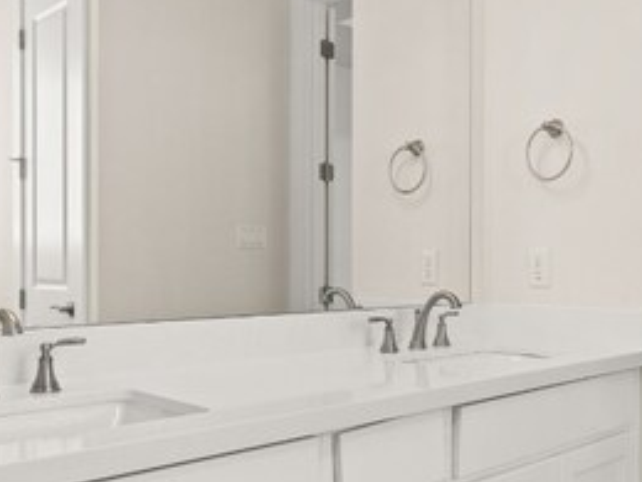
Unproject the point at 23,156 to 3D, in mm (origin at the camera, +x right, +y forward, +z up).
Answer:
(-553, 1588, 156)

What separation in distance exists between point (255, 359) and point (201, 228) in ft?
1.06

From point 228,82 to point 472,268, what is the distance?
3.03ft

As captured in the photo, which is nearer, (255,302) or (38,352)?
(38,352)

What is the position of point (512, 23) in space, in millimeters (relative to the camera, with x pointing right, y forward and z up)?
(558, 2301, 628)

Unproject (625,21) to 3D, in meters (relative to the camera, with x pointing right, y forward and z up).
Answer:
(0.78, 2.01, 0.56)

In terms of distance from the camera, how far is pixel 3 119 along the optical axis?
158 centimetres

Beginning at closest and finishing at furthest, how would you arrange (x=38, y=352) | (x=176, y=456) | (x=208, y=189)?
(x=176, y=456) → (x=38, y=352) → (x=208, y=189)

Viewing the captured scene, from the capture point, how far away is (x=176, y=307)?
177 centimetres

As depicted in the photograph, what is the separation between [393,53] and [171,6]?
70 cm

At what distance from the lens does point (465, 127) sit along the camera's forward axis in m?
2.39

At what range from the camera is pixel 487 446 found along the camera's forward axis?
1.55m

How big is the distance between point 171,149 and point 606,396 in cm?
115

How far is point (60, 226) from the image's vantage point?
162 centimetres

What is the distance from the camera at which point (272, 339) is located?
1.93m

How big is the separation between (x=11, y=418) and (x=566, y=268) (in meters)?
1.43

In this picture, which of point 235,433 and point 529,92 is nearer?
point 235,433

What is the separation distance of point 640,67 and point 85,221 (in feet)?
4.51

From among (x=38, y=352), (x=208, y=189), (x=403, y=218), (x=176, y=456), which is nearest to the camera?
(x=176, y=456)

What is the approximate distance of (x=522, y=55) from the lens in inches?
89.7

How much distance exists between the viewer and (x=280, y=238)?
199cm

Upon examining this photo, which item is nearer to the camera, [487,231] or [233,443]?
[233,443]

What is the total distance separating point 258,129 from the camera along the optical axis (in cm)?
197
